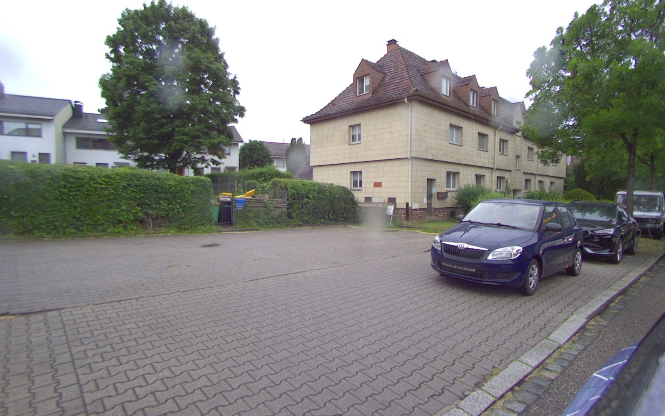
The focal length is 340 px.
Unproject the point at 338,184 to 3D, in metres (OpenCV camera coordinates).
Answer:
(0.58, -0.98, 18.26)

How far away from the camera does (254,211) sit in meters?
14.2

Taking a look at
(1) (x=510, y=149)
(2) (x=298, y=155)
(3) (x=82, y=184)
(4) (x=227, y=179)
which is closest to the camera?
(3) (x=82, y=184)

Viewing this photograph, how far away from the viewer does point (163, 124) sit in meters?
26.1

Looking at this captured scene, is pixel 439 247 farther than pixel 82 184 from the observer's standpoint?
No

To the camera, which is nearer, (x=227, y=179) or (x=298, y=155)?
(x=227, y=179)

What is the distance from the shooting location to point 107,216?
35.4 feet

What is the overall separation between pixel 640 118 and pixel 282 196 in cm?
1366

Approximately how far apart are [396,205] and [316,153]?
26.3ft

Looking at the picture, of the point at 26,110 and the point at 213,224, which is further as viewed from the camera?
the point at 26,110

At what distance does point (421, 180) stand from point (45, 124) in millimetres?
35831

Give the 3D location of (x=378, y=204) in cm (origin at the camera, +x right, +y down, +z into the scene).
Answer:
(259, 2, 1755)

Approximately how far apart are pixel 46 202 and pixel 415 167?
48.3 ft

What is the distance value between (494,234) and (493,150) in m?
20.4

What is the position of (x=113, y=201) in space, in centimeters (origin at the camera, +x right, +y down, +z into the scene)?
(-680, -9, 1090)

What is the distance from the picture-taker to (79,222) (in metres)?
10.3

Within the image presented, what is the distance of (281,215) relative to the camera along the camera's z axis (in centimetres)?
1518

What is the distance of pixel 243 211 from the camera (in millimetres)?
13897

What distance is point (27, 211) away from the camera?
9.46 metres

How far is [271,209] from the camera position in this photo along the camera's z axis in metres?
14.7

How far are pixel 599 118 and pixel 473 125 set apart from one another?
988 cm

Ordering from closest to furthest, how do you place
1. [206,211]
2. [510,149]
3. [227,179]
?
1. [206,211]
2. [510,149]
3. [227,179]

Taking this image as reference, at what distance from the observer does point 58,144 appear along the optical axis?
34.3m
